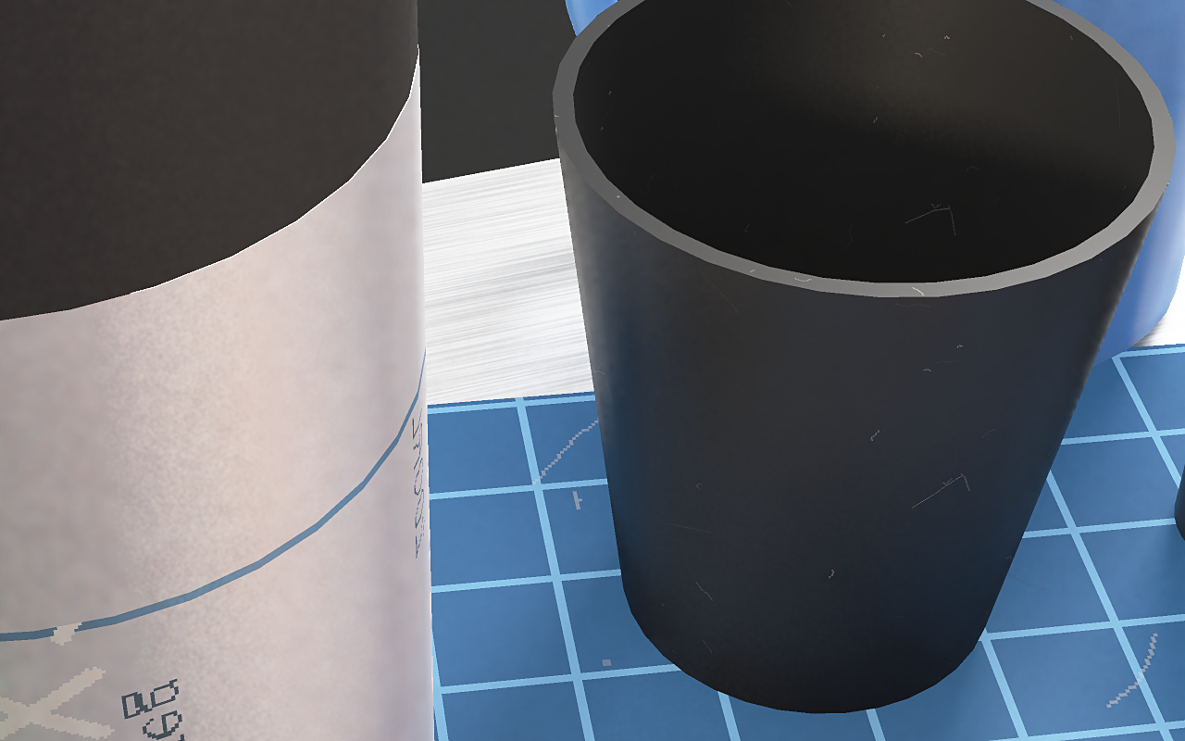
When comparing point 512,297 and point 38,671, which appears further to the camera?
point 512,297

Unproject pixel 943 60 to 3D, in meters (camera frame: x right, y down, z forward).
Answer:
(0.056, -0.049, 0.378)

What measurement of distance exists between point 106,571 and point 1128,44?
0.765 feet

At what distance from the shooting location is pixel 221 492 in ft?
0.74

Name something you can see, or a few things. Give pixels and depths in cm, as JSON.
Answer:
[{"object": "cup", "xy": [837, 408], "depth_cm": 32.4}]

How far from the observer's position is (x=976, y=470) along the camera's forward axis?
1.113 ft

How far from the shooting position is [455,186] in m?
0.49

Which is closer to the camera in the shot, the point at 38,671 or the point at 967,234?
the point at 38,671

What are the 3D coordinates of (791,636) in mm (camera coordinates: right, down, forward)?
(31, 41, 364)

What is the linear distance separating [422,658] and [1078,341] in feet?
0.36

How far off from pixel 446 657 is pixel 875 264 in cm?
9.8

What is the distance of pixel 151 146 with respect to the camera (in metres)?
0.20

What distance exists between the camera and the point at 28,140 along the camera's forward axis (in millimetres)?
193

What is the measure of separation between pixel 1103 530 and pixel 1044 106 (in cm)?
8.4

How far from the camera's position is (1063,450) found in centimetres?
42.9

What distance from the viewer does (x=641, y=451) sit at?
353 mm

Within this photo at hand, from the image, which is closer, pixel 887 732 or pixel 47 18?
pixel 47 18

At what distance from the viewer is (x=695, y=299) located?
31.9 cm
